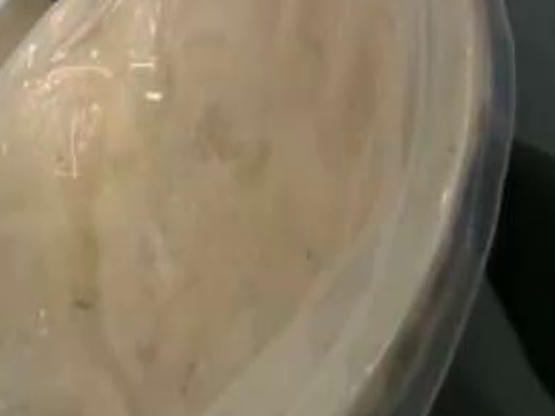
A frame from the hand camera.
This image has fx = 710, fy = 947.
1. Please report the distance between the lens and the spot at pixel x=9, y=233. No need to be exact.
I'd say 0.20 m.
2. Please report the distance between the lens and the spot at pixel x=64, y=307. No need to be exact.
I'd say 0.20 m.
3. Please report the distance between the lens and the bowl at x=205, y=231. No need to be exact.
I'd say 0.20 m.
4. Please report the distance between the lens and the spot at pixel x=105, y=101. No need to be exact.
I'd say 0.23 m.
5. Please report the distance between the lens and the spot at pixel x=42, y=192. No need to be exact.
I'd say 0.22 m.
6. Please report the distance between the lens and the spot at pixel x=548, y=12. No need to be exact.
I'd say 0.22 m.
